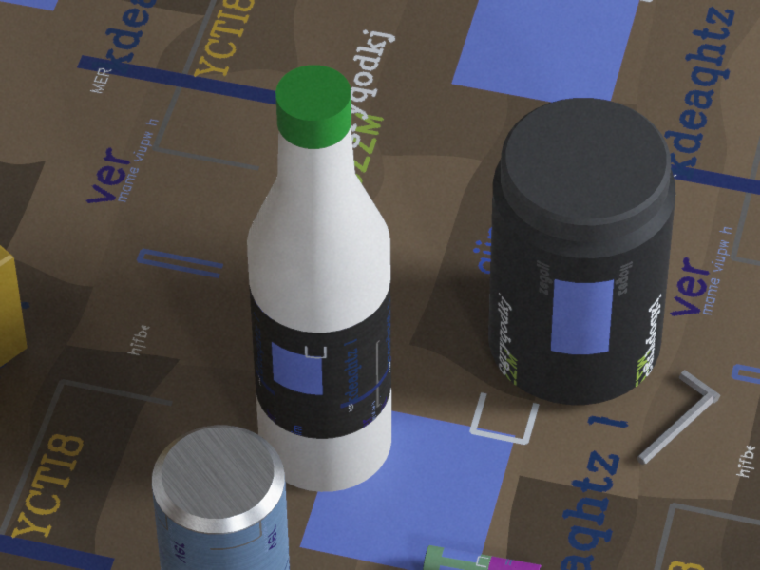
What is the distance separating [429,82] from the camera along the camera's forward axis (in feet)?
5.282

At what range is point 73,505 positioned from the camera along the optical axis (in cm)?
145.1

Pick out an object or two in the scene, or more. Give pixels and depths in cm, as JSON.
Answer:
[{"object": "hex key", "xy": [684, 419], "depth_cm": 147.2}, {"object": "jar", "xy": [579, 251], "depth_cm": 139.5}]

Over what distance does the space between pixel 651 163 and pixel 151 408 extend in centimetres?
25.9

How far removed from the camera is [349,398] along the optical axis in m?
1.405

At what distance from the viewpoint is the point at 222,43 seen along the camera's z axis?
162.7 centimetres

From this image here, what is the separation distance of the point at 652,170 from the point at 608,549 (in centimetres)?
17.0

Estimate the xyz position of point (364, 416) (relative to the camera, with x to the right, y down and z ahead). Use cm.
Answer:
(-0.7, 5.7, 142.1)

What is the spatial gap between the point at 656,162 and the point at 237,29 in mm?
309

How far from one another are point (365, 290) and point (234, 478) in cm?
10.9

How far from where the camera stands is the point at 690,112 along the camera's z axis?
1.596m

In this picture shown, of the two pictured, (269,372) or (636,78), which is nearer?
(269,372)

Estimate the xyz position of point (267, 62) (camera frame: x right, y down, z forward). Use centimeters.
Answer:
(-5.6, -11.1, 161.9)

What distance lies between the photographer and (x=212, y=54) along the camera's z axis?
1623mm

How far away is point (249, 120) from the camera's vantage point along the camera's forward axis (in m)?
1.595

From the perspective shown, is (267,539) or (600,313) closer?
(267,539)

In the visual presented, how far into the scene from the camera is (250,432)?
131.2 cm

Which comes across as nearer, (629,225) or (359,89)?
(629,225)
